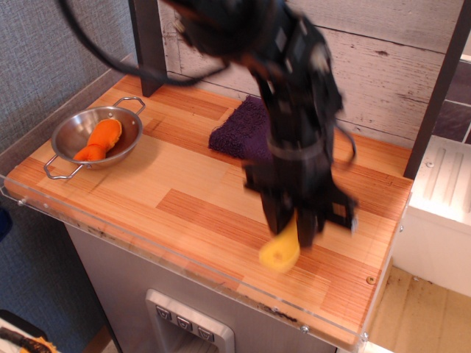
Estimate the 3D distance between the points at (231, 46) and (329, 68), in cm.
9.3
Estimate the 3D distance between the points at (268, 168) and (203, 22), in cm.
18.3
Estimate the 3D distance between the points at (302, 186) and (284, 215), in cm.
6.1
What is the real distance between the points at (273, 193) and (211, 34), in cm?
18.2
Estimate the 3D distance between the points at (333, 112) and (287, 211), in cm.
11.2
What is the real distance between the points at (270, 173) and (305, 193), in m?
0.038
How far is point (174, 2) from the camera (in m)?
0.185
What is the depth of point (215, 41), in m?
0.209
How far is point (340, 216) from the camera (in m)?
0.346
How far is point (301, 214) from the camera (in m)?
0.352
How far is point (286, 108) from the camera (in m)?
0.297
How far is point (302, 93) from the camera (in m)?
0.303
